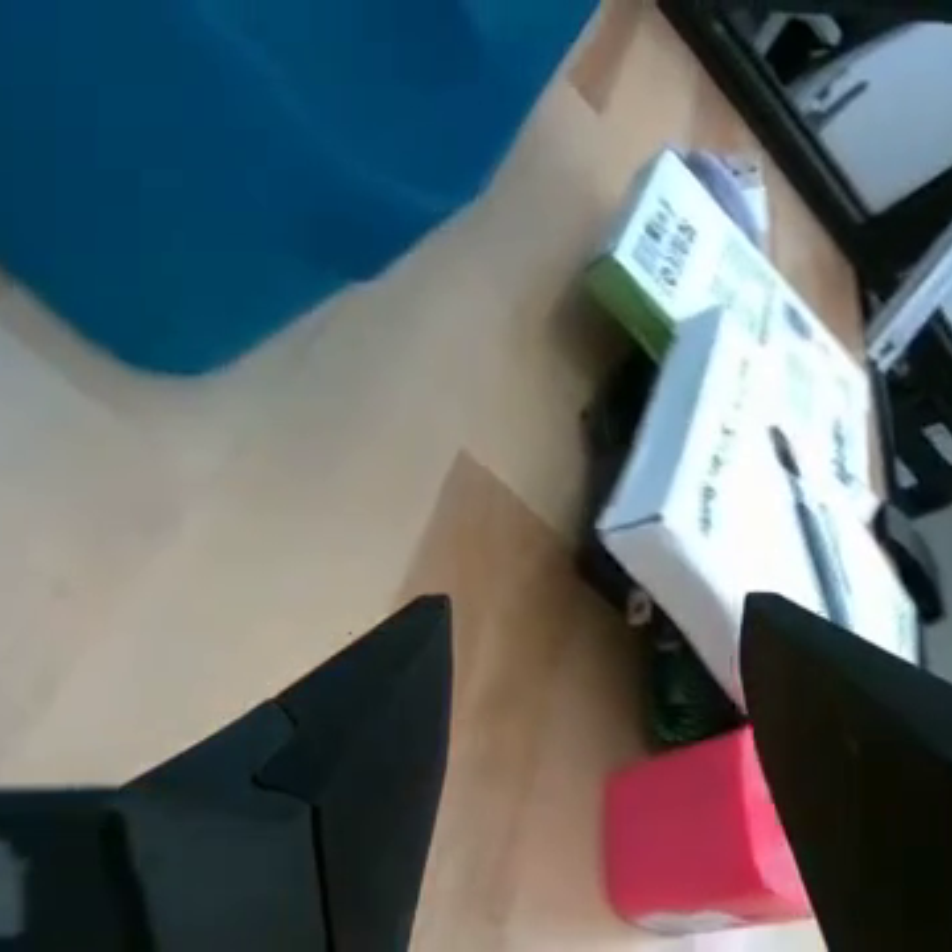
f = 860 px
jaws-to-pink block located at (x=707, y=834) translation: Right: 2.5 centimetres; down: 6.8 centimetres; forward: 3.9 centimetres.
